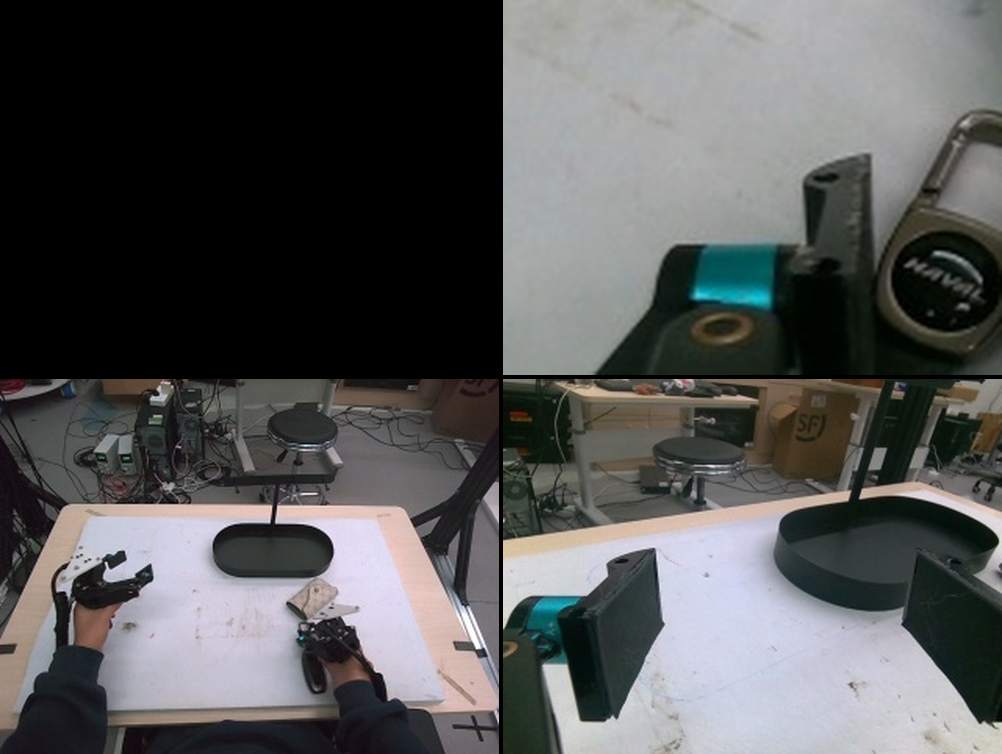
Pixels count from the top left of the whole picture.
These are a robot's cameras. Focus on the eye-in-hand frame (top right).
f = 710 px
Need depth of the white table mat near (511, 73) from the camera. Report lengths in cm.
about 13.6 centimetres

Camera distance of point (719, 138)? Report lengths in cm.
about 12.4 centimetres

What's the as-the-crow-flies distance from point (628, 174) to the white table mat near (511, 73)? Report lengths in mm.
about 30 millimetres

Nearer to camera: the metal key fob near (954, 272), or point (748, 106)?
the metal key fob near (954, 272)

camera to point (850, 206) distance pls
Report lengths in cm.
about 8.3 centimetres

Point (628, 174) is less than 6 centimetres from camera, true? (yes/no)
no

